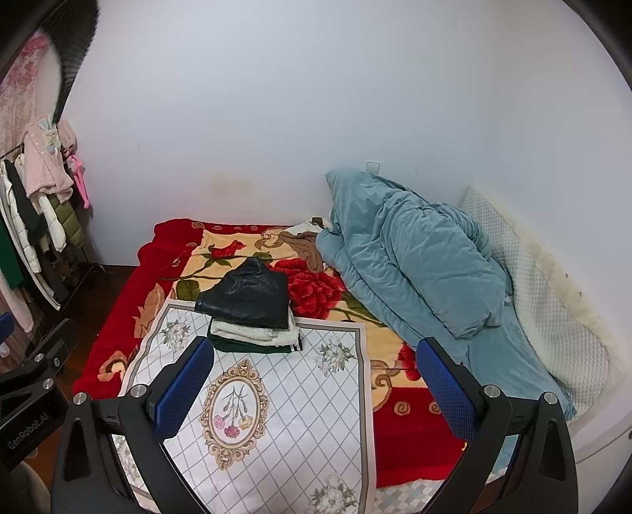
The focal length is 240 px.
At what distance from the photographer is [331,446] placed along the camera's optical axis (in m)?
0.650

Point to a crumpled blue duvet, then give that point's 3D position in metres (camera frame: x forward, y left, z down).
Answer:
(415, 261), at (0.970, -0.420, -0.021)

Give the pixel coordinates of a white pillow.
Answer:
(541,289)

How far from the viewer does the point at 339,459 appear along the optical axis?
2.003 feet

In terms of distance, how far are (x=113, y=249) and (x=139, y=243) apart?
0.312m

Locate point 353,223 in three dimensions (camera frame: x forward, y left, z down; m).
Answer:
(1.237, -0.198, -0.219)

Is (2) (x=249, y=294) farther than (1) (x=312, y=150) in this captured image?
No

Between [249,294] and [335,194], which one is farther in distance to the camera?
[335,194]

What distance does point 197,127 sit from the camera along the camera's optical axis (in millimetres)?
1109

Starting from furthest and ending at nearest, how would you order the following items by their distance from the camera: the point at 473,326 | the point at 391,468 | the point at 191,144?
the point at 191,144 → the point at 473,326 → the point at 391,468

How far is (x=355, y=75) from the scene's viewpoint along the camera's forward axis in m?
0.992

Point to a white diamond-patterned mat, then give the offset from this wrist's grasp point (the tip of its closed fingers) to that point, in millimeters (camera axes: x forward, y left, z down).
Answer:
(300, 395), offset (667, 52, 428)

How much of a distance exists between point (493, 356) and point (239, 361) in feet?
3.698

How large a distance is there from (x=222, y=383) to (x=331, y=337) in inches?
19.21

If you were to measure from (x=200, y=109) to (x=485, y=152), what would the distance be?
5.941 ft

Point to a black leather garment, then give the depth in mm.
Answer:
(249,297), 873 mm

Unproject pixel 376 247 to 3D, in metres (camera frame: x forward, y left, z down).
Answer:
(1.189, -0.305, -0.095)

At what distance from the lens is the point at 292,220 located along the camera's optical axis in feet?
5.126

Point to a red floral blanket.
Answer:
(166, 245)

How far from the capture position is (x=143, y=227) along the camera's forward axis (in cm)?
144.7

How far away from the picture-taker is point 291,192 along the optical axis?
1437mm

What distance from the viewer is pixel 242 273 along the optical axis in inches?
36.38
